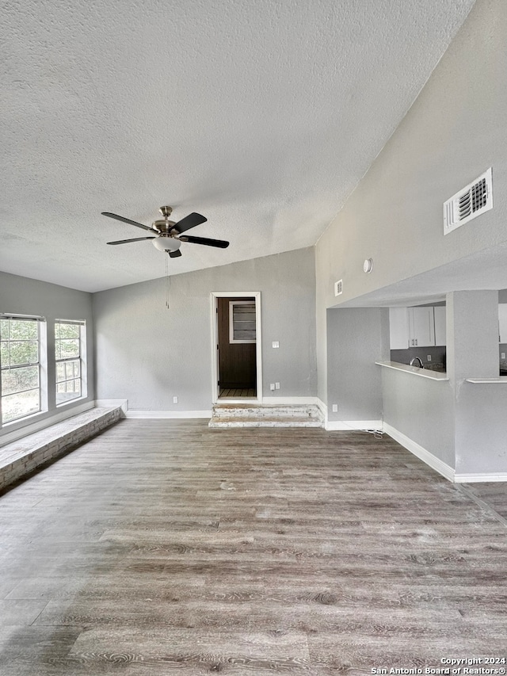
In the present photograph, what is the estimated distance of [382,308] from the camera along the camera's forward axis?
175 inches

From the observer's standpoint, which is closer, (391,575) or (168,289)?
(391,575)

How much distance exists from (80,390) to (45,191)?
4074 mm

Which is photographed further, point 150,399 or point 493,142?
point 150,399

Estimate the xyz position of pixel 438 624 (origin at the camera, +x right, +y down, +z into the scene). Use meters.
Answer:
(1.00, 1.55, 1.50)

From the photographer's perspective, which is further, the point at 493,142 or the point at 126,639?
the point at 126,639

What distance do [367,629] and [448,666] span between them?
1.19 ft

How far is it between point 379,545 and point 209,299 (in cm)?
432

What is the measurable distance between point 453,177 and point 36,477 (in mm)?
4625

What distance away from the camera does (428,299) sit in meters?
3.48

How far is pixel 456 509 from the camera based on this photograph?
2451 mm

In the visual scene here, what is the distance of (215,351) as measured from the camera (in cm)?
536

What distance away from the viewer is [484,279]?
2.14 meters

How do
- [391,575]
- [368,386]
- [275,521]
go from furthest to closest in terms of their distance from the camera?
1. [368,386]
2. [275,521]
3. [391,575]

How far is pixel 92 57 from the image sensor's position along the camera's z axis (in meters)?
1.20

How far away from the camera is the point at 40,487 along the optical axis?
9.73 ft

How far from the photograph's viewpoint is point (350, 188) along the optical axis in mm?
2922

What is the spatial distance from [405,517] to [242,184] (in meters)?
3.23

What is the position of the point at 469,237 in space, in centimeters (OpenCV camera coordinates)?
(106, -49, 136)

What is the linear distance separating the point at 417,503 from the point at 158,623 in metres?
2.28

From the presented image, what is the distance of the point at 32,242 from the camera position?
2928 mm

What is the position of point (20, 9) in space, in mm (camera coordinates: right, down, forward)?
(-834, -1175, 991)

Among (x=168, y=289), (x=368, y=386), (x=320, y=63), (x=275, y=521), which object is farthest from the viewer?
(x=168, y=289)
